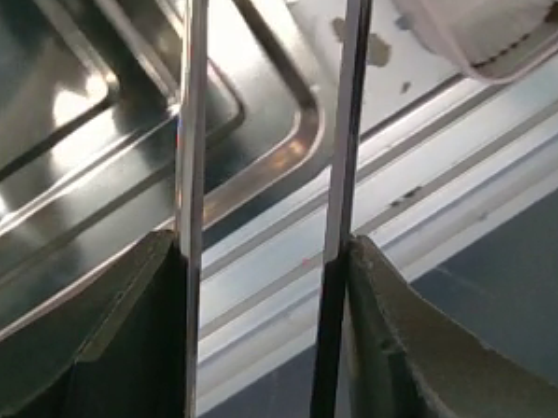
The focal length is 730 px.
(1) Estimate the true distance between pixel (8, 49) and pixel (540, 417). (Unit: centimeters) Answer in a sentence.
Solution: I'd say 30.7 cm.
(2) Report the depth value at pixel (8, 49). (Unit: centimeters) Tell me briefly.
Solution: Roughly 32.0 cm from the viewpoint.
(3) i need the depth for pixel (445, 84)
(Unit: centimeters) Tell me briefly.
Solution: Around 36.5 cm.
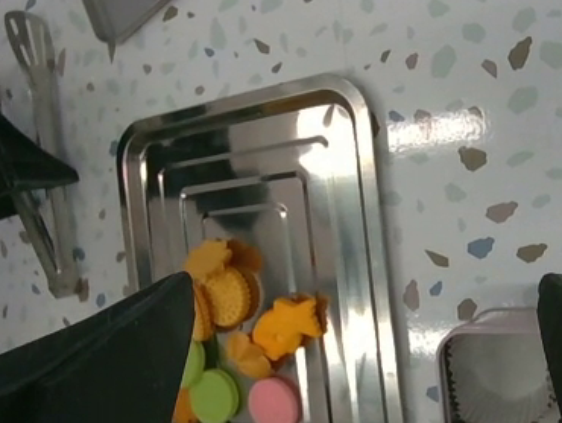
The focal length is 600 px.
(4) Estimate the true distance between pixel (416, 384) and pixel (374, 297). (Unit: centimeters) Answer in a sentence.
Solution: I'd say 6.5 cm.
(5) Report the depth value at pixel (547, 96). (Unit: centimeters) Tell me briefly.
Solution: Roughly 33.3 cm from the viewpoint.
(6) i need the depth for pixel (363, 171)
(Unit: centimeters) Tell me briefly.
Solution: Around 40.4 cm.
